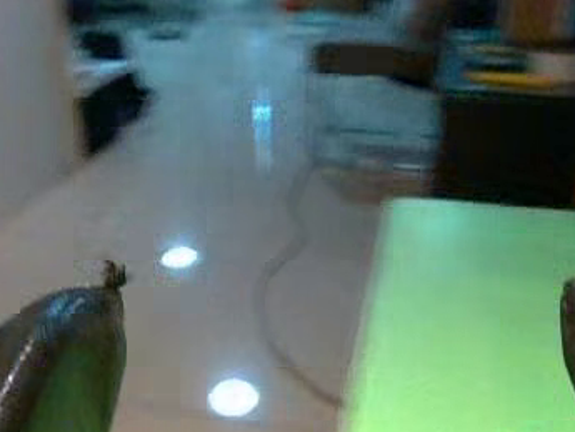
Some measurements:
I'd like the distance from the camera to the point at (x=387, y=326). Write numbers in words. five hundred twenty-eight millimetres
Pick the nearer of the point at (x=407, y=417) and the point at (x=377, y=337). the point at (x=407, y=417)
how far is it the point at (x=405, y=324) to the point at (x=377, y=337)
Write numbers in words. thirty millimetres
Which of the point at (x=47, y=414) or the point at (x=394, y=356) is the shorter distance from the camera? the point at (x=47, y=414)
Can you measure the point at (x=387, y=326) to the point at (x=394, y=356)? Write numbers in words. thirty-seven millimetres
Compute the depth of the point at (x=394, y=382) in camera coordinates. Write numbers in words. four hundred sixty-nine millimetres
